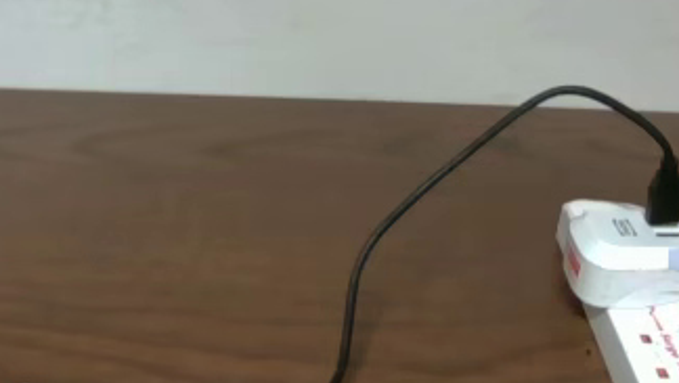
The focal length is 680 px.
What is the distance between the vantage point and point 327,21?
0.59 metres

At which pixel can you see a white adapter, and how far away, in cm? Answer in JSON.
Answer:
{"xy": [631, 237], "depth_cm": 33.2}

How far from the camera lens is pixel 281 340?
355 millimetres

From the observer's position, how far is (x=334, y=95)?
62.8 cm

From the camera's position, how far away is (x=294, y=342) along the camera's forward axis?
35.3 cm

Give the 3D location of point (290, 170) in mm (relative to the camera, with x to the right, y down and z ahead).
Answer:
(-36, -15, 515)

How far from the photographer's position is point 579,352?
343 mm

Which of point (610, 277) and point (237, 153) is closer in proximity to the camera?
point (610, 277)

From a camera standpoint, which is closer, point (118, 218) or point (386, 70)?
point (118, 218)

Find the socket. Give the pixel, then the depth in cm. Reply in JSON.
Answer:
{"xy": [667, 356], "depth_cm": 30.5}

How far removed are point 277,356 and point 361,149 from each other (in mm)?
235

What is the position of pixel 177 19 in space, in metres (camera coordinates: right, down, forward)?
(-0.140, -0.149, 0.601)

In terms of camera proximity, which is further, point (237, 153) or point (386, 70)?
point (386, 70)

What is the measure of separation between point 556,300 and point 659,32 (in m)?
0.32

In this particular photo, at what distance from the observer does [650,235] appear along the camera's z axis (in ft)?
1.09

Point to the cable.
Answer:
(346, 317)

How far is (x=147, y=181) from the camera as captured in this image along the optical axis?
503 millimetres

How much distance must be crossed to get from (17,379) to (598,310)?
0.956 feet

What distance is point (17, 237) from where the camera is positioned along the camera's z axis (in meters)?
0.44

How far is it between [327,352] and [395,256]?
0.09 metres
